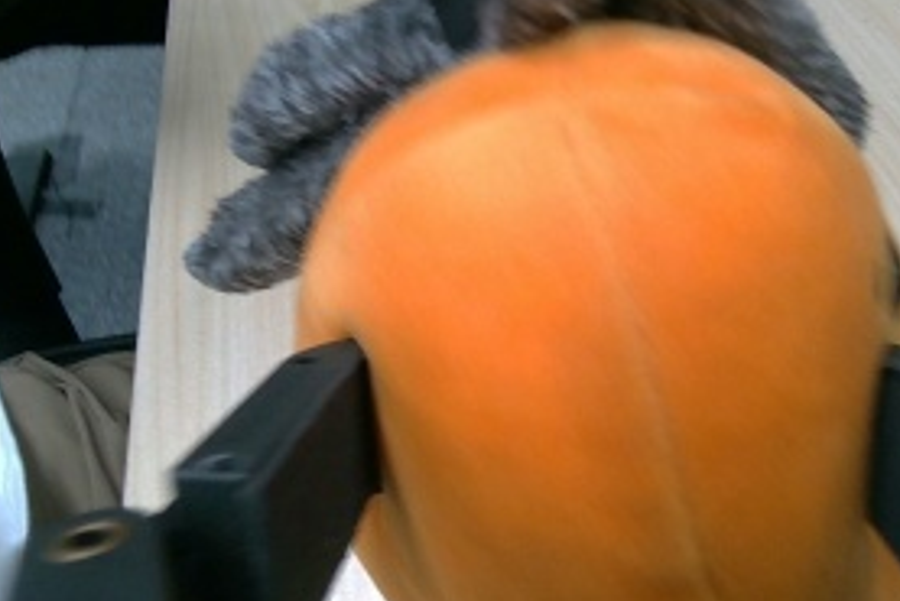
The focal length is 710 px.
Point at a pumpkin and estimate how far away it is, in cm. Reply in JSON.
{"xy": [596, 264], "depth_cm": 7.4}
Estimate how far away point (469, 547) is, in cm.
8.3
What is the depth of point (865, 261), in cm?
8.4
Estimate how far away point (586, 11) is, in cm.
10.8
